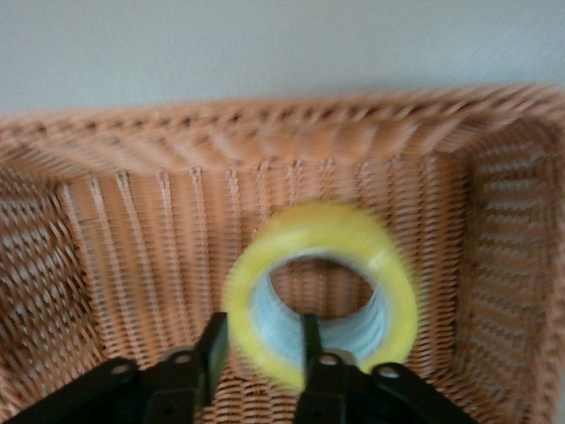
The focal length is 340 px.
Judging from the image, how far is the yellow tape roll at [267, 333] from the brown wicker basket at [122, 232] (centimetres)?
12.3 cm.
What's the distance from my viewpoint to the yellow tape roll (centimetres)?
22.4 cm.
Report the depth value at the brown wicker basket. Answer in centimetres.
24.1 cm.
